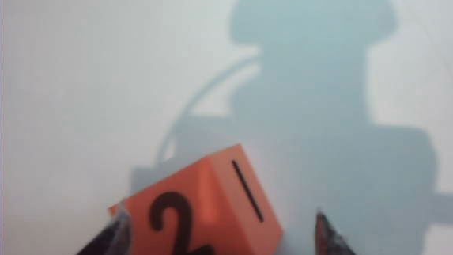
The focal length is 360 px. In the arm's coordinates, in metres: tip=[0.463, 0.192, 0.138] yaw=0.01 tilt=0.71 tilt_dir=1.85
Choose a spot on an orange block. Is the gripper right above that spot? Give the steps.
Orange block: pixel (206, 218)
Where the gripper would land: (283, 176)
Offset right in the image ≈ -0.022 m
Offset up in the image ≈ -0.012 m
Image right, in the arm's axes = (cos(yaw), sin(yaw)) = (cos(0.01), sin(0.01)) = (1.000, 0.010)
Image up, in the arm's axes = (-sin(yaw), cos(yaw)) = (-0.010, 1.000)
Move = offset right × image right + offset up × image up = -0.022 × (1.000, 0.010) + (-0.012) × (-0.010, 1.000) = (-0.022, -0.012) m
Target = tip + move = (0.463, 0.192) + (-0.022, -0.012) = (0.441, 0.180) m
Length of the move = √((-0.022)² + (-0.012)²) = 0.025 m
Lined up (within 0.02 m)? 0.025 ≥ 0.02, so no
